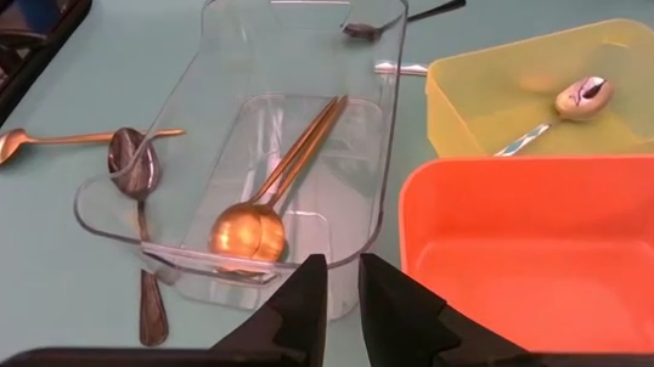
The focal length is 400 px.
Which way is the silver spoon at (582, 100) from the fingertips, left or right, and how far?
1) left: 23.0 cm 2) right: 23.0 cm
2) right: 23.0 cm
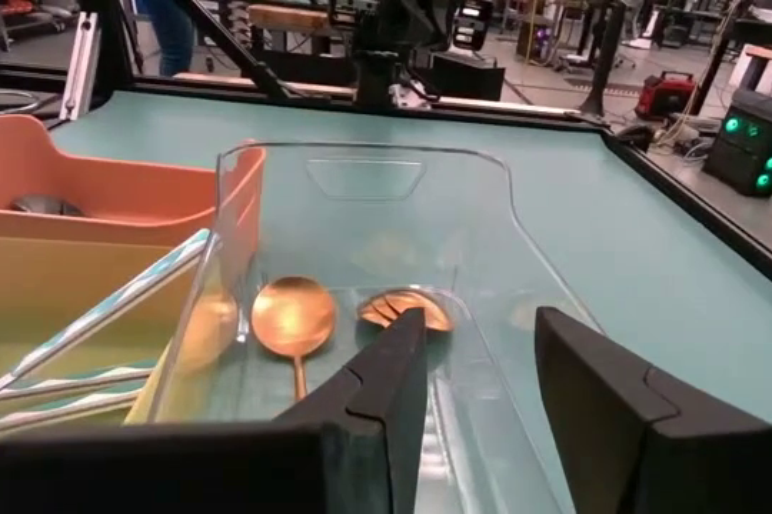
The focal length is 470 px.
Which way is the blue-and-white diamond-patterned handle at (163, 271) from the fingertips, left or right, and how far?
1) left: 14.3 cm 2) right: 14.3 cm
1) left: 14.3 cm
